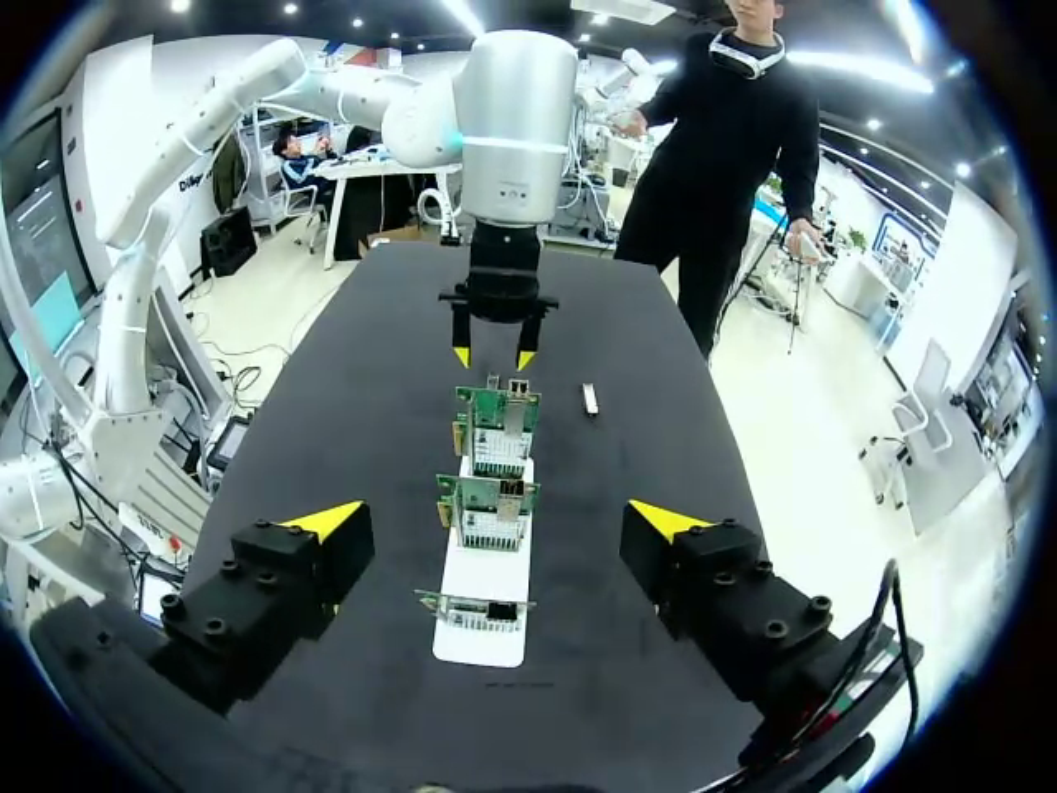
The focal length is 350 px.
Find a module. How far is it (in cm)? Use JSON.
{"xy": [492, 430], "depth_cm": 28.6}
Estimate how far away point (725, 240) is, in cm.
83.4
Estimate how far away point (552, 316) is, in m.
0.576
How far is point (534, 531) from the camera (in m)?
0.330
